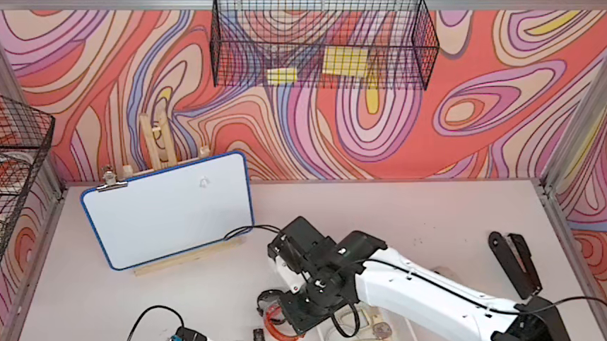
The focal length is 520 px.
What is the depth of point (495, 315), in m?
0.53
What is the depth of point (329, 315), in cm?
79.5
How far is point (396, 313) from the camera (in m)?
0.62
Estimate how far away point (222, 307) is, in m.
1.00
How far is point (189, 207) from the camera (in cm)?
91.4
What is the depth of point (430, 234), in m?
1.12
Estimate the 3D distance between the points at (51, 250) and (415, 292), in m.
0.83
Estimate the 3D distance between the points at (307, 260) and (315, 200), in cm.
58.8
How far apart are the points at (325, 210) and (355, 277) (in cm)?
65.4
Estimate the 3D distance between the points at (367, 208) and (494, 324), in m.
0.75
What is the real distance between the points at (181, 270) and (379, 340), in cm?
42.3
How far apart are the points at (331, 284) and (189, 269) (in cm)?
49.9
